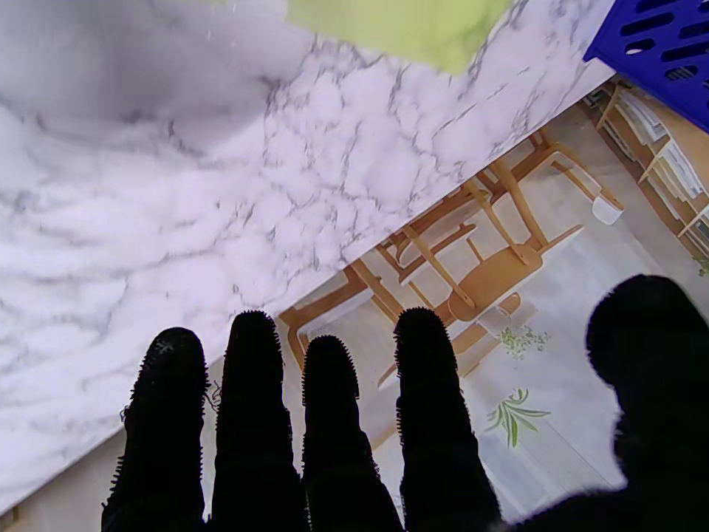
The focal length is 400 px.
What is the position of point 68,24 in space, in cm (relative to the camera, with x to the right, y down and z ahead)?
(-10.1, -8.5, 14.0)

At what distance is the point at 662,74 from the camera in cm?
39.7

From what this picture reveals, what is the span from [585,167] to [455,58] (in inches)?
19.07

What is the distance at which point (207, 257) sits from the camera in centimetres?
29.4

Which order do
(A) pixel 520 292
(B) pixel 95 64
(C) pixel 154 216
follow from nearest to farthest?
(B) pixel 95 64 < (C) pixel 154 216 < (A) pixel 520 292

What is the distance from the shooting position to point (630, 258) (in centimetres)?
65.7

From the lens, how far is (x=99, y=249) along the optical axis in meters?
0.225

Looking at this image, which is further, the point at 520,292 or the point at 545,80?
the point at 520,292

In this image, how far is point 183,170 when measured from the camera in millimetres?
221

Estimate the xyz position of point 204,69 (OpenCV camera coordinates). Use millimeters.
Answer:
(-69, -90, 185)

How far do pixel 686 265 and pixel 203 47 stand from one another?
79.3 cm

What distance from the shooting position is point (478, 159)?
488 millimetres

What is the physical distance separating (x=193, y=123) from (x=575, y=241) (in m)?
0.636

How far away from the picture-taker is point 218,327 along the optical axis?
15.26 inches

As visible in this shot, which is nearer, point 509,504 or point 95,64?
point 95,64

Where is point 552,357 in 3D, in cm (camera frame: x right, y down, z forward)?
(28.1, 13.0, 57.6)

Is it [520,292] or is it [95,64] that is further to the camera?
[520,292]

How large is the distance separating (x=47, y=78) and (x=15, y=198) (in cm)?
5.8

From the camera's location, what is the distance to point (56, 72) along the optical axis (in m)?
0.149

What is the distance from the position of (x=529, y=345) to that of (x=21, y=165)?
0.595 meters

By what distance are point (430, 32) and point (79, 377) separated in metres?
0.356

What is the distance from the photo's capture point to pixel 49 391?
0.293 meters

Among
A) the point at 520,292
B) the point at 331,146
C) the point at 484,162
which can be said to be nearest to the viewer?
the point at 331,146
